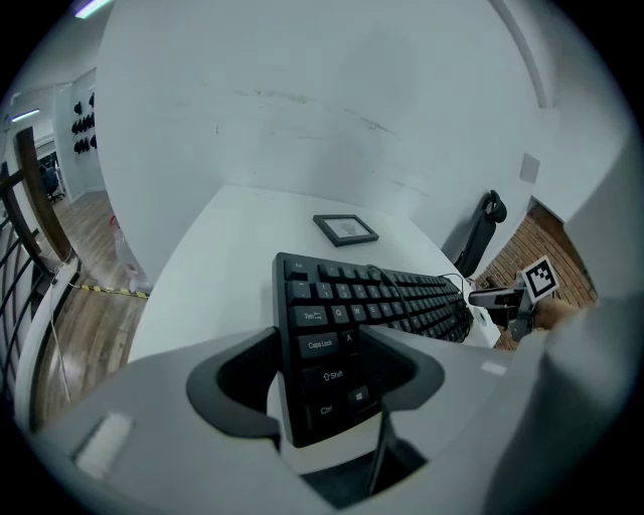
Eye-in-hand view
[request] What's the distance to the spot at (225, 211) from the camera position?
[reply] 0.324 meters
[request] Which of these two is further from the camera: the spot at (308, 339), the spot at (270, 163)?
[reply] The spot at (270, 163)
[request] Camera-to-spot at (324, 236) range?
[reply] 0.355 meters
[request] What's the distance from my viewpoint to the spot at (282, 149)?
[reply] 0.400 meters
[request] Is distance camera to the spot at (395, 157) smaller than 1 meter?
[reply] Yes
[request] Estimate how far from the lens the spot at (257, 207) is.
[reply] 0.371 meters
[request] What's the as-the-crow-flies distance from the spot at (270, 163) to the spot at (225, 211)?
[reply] 0.219 meters
